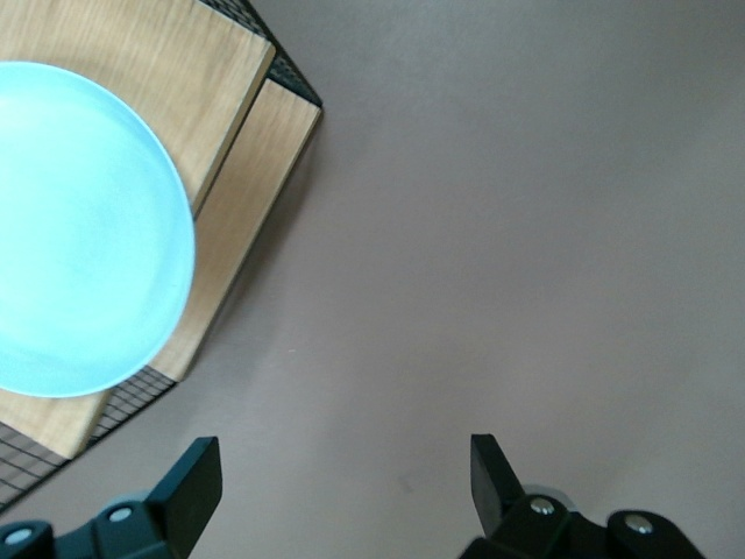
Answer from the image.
sensor-to-plate at <82, 234> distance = 26.3 centimetres
side shift to align with the plate at <82, 234> = left 16.1 centimetres
vertical error from the tool axis to the plate at <82, 234>, wrist view = up 7.5 centimetres
